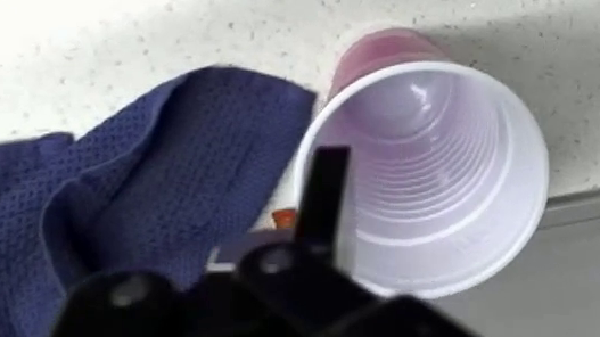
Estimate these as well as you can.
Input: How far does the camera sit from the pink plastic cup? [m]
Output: 0.363 m
